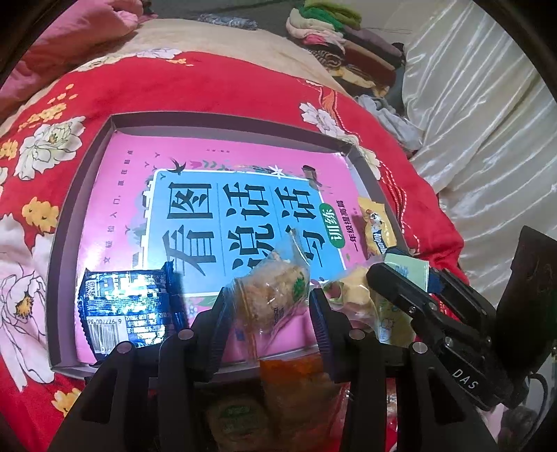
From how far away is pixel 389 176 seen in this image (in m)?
0.31

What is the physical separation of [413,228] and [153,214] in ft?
1.00

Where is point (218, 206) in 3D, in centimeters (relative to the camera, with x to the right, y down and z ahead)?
(-4.7, -2.6, 17.5)

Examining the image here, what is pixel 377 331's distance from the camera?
0.436 feet

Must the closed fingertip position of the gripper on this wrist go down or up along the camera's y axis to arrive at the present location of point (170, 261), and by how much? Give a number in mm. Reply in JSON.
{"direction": "up", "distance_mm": 19}

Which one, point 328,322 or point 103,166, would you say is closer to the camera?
point 328,322

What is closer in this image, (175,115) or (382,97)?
(175,115)

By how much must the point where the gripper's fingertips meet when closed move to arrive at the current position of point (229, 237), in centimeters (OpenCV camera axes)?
(-3.5, -3.5, 3.5)

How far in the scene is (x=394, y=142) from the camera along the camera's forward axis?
43.1 cm

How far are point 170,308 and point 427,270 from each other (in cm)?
18.1

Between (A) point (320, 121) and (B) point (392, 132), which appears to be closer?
(A) point (320, 121)

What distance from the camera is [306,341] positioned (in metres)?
0.15

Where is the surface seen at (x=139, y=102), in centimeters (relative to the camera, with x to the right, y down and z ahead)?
(-18.2, -18.3, 20.4)

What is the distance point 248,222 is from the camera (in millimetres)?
178

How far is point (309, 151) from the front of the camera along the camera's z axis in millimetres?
253

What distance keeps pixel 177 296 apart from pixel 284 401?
3.40 inches

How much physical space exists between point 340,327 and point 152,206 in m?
0.16

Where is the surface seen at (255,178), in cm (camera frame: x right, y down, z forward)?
(-1.9, -5.8, 20.3)

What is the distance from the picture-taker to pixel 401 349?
0.221 ft

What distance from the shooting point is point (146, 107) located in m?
0.20

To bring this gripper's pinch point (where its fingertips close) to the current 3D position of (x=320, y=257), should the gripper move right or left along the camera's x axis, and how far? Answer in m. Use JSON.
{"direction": "right", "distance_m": 0.041}

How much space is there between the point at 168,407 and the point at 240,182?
0.602 ft

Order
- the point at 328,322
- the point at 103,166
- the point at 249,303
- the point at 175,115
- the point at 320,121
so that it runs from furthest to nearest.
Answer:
1. the point at 320,121
2. the point at 175,115
3. the point at 103,166
4. the point at 249,303
5. the point at 328,322

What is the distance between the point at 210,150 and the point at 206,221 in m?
0.09

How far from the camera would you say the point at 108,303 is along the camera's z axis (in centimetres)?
8.9

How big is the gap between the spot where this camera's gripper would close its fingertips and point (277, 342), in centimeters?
4.1

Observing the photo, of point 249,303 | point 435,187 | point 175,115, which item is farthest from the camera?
point 435,187
